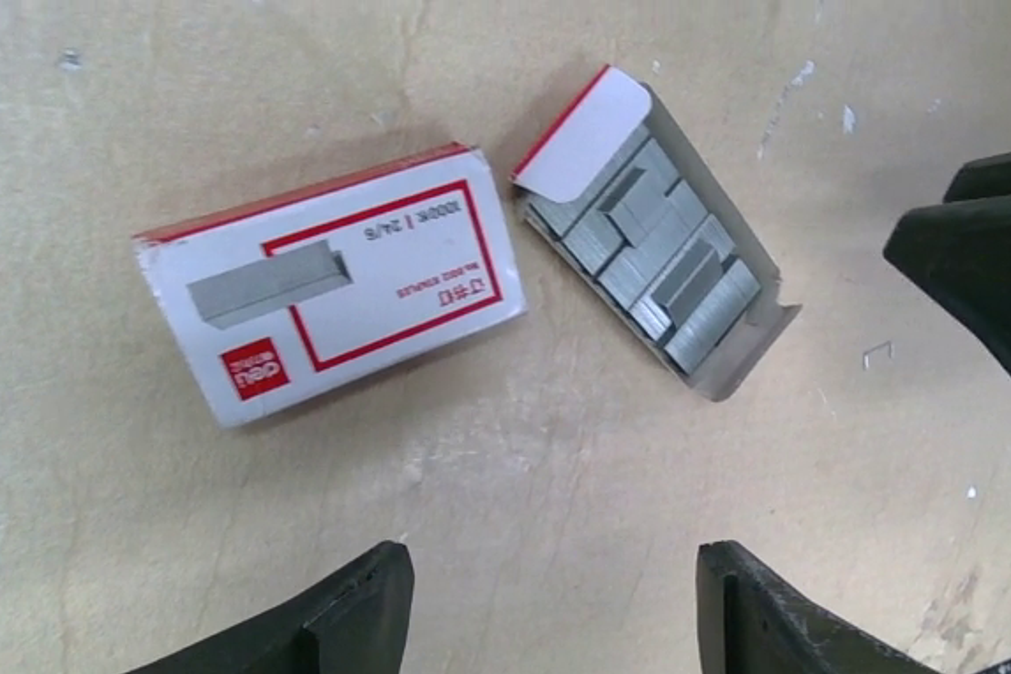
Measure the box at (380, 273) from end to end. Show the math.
True span ≈ 6.7 cm
Endpoints: (175, 333), (506, 238)
Span in the image = √((506 - 175)² + (333 - 238)²) = 344 px
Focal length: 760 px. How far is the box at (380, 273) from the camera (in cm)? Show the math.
Distance from the camera = focal length × true span / span in the image = 760 × 6.7 / 344 = 14.8 cm
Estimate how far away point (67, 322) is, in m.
0.143
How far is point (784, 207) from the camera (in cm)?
21.9
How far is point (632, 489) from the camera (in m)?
0.222
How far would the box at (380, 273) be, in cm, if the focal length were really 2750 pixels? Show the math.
Distance from the camera = focal length × true span / span in the image = 2750 × 6.7 / 344 = 53.6 cm
